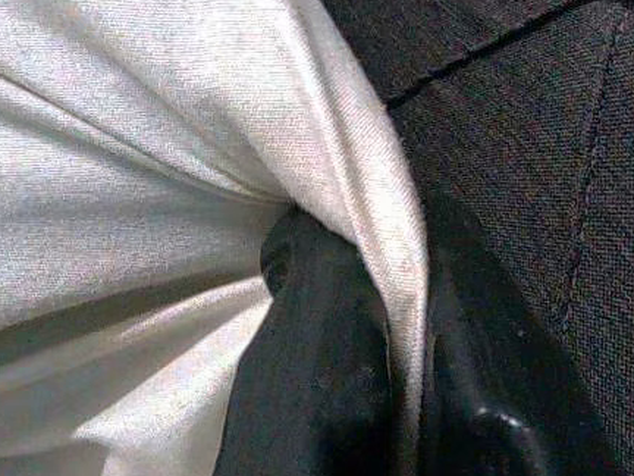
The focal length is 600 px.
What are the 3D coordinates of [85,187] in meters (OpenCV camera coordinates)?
(-0.035, -0.008, 0.090)

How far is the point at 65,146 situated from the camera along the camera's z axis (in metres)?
0.090

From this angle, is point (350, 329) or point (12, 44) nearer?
point (350, 329)

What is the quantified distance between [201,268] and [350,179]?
0.127ft

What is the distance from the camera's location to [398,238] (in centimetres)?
6.8

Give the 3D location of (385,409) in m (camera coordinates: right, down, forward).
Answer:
(0.007, 0.017, 0.061)

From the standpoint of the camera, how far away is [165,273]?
97 mm

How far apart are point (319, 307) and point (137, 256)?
0.138 feet

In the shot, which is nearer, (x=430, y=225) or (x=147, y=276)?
(x=430, y=225)

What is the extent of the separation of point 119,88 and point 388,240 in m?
0.045

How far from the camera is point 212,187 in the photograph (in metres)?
0.088

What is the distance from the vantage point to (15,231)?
91 millimetres

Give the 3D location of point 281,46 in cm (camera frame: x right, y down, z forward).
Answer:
(-0.4, -2.3, 7.1)

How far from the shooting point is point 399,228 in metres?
0.068

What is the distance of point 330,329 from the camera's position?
0.206 ft

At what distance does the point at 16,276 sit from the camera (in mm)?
91

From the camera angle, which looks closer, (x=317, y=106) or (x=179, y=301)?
(x=317, y=106)

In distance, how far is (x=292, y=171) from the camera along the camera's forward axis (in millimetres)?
73

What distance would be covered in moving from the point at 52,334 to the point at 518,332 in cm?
7.4

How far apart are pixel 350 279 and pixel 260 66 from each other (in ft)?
0.092

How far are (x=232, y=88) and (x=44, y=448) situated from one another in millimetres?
79
